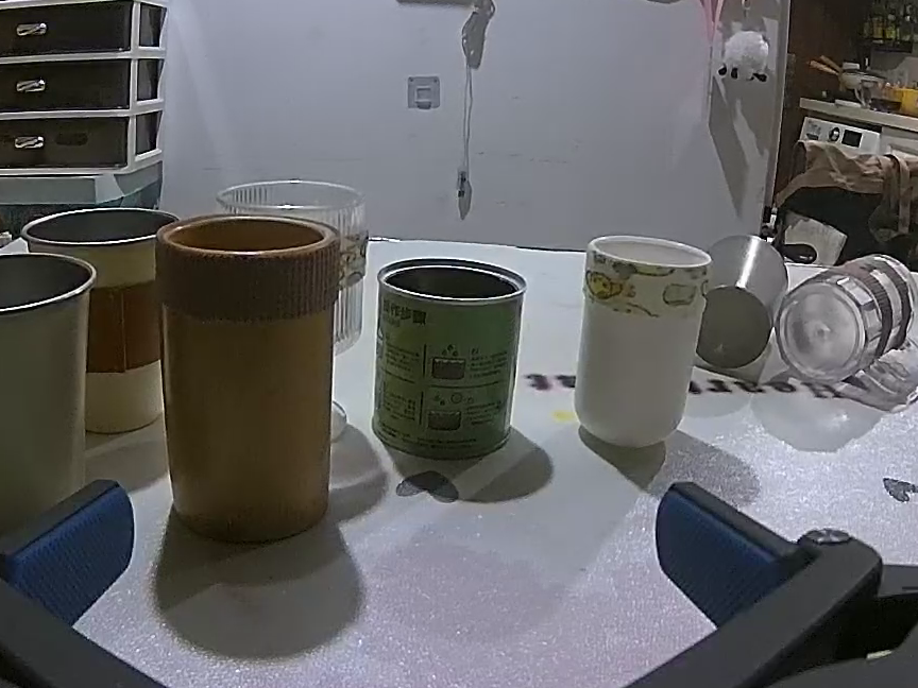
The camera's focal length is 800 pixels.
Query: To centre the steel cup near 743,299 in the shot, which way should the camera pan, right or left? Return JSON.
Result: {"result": "right"}
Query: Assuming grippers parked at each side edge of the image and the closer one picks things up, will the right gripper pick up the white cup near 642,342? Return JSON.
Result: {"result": "yes"}
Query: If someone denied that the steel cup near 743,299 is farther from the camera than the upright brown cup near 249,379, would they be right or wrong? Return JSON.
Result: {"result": "wrong"}
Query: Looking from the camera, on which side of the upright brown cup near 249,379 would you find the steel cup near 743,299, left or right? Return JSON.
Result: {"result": "right"}
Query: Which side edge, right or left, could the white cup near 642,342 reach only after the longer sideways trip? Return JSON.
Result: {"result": "left"}
